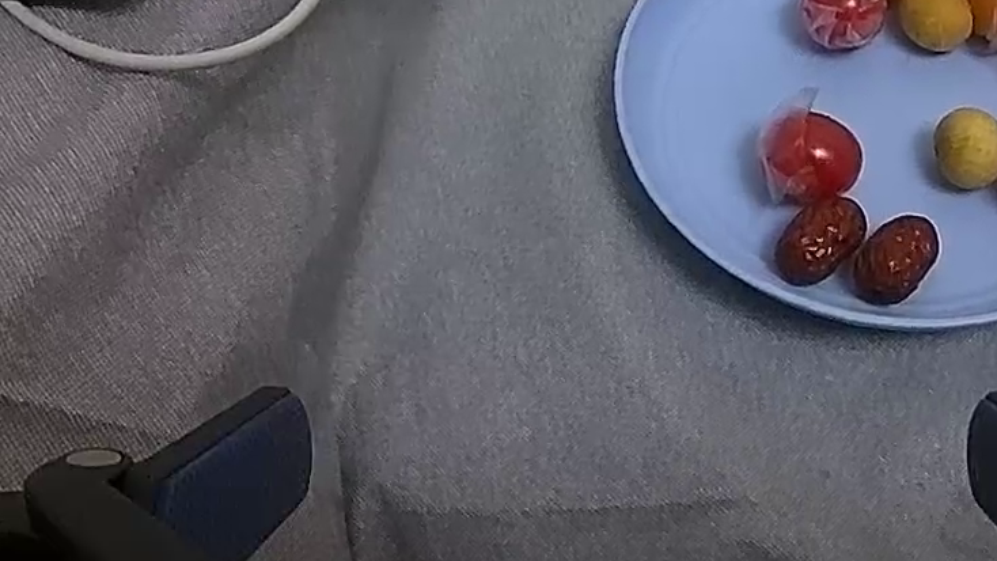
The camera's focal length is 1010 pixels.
In the robot's view, is the wrapped red fruit @ [811, 155] narrower than 6 centimetres?
yep
Which direction, right or left, gets the small yellow-green fruit @ [970, 148] over to the blue plate @ [716, 64]?
left
right or left: where does the wrapped red fruit @ [811, 155] have to go to get to the small yellow-green fruit @ [970, 148]?
right
which way does the wrapped red fruit @ [811, 155] move in the image to get to the blue plate @ [716, 64], up or down?
up
